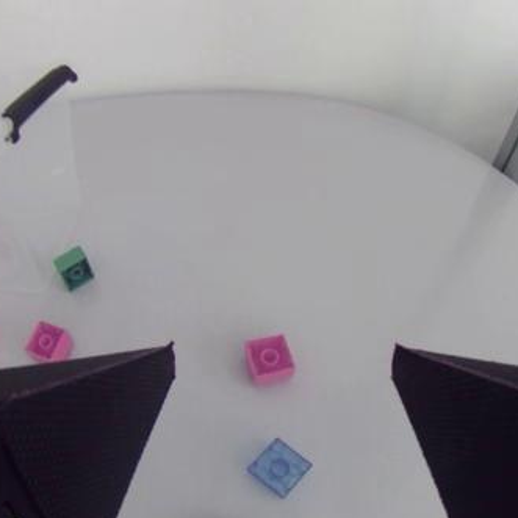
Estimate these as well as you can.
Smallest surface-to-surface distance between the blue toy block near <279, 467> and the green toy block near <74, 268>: 22.6cm
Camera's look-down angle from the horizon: 48°
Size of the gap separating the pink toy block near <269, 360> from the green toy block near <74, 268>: 16.7cm
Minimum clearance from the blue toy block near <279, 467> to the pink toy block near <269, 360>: 4.9cm
